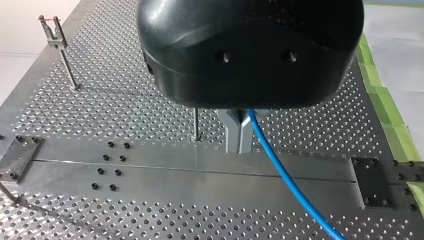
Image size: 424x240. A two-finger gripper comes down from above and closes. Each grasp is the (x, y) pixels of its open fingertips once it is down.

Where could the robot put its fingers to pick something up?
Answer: [[33, 29], [73, 35]]

